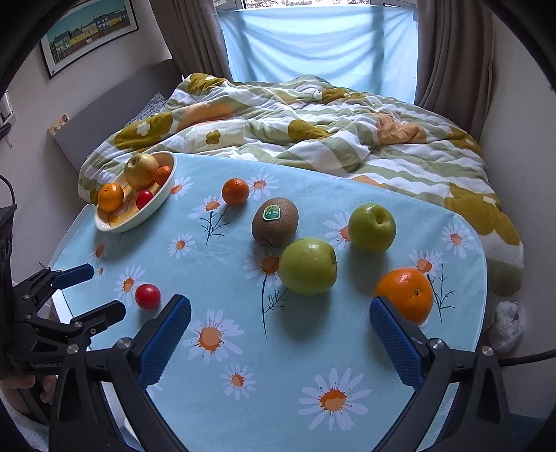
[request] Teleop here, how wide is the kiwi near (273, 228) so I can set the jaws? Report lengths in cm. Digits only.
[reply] 4.7
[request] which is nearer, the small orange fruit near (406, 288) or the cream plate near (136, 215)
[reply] small orange fruit
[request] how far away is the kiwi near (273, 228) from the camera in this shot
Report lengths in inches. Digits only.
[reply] 8.7
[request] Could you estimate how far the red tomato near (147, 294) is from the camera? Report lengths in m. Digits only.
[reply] 0.206
